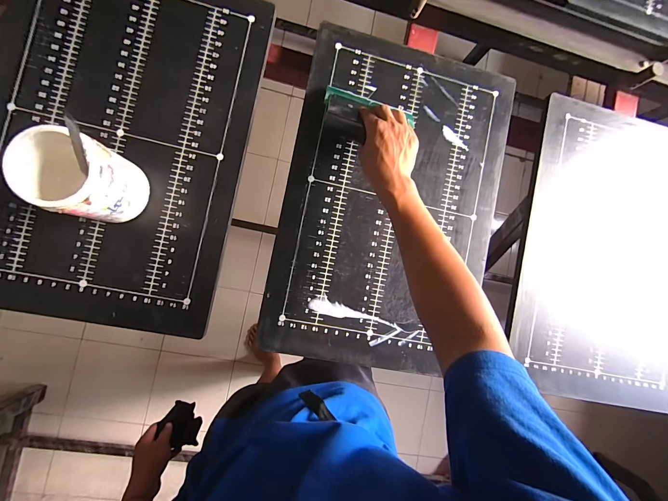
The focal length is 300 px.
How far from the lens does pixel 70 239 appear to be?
0.477 m

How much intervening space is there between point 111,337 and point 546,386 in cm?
158.5

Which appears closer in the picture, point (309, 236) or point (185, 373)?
point (309, 236)

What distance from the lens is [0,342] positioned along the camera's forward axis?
4.196ft

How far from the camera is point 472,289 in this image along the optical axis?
0.349m

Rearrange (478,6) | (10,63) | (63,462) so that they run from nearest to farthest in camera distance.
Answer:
(10,63), (478,6), (63,462)

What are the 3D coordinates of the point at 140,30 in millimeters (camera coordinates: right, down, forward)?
(-323, -369, 506)

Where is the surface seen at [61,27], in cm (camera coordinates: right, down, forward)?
(-44.0, -36.1, 48.9)

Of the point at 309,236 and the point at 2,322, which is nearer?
the point at 309,236

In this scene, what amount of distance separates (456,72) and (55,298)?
0.808 m

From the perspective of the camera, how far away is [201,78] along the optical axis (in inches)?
20.34

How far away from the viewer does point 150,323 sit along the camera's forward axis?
0.494 metres

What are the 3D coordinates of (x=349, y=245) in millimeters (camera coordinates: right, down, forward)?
(28, -8, 546)

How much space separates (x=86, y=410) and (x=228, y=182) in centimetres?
141.8

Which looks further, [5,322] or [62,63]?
[5,322]

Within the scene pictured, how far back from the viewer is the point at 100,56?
1.627 ft

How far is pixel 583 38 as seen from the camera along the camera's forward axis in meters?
0.659

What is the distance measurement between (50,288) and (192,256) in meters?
0.214

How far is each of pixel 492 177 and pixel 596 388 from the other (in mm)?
488

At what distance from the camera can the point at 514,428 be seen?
23.2 centimetres

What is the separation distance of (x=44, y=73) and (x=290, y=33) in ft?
4.174

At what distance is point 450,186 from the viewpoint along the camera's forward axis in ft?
1.902

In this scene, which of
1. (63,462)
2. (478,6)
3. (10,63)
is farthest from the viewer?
(63,462)
